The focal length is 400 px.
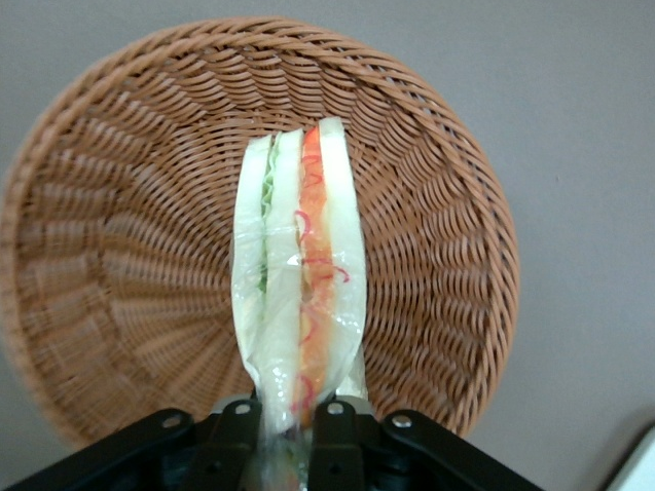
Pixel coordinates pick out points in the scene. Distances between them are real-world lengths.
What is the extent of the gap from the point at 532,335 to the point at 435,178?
0.463 feet

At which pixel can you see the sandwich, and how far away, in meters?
[299, 308], 0.140 meters

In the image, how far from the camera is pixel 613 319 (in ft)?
0.900

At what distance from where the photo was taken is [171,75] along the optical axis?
0.214 metres

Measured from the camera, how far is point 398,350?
0.264 meters

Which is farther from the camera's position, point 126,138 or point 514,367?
point 514,367

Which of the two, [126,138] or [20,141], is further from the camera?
[20,141]

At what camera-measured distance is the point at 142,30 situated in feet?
0.829

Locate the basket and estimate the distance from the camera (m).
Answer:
(113, 266), 0.265 m

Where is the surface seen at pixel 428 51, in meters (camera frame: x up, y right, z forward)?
(0.122, 0.063, 0.251)

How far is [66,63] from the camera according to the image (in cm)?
25.6

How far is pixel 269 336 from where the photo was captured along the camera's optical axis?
137mm

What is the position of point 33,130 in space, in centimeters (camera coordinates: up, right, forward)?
(6.0, -15.3, 20.9)

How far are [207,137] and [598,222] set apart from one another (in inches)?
10.36

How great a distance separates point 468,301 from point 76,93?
24.0 centimetres

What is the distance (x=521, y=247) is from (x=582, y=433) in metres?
0.150

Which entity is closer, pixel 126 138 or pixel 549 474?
pixel 126 138

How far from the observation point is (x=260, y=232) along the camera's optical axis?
0.508ft

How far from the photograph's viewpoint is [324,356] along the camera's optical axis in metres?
0.133
